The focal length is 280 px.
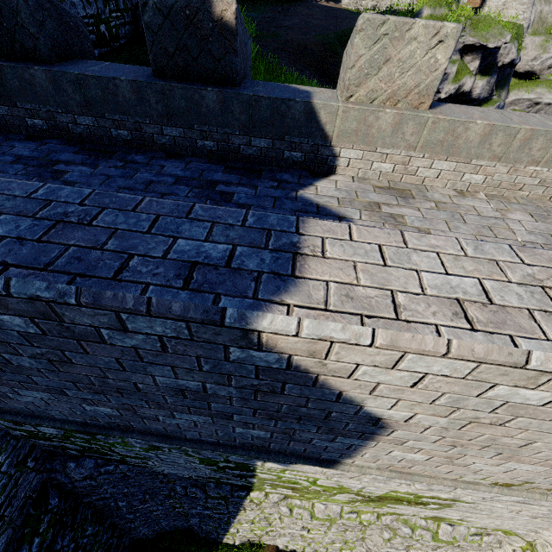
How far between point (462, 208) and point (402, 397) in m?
3.86

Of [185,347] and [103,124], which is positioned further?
[103,124]

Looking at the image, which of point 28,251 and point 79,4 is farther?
point 79,4

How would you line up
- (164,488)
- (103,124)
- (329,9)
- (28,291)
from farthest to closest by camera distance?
1. (329,9)
2. (164,488)
3. (103,124)
4. (28,291)

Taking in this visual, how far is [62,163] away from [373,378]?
211 inches

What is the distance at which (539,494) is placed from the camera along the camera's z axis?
3027 millimetres

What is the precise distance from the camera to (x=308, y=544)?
447 inches

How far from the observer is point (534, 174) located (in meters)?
4.49

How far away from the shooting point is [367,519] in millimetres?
9297

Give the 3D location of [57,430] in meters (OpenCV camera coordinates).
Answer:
(-4.69, 3.32, 5.92)

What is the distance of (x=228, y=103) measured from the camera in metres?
4.26

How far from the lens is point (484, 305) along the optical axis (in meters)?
1.53

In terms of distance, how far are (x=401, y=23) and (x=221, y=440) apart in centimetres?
561

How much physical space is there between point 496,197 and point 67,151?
24.0 feet

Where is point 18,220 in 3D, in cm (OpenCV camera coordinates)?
(-161, -35, 172)

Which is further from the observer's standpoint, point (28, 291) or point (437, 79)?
point (437, 79)

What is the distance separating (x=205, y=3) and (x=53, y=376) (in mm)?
4766

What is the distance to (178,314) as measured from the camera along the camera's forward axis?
1.39 m

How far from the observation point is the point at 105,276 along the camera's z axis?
1459mm

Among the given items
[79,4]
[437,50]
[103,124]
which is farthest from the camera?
[79,4]

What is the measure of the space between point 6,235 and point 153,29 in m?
4.03

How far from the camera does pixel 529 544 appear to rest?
8820 millimetres

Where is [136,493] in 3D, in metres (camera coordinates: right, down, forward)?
(-4.68, 7.32, 9.27)
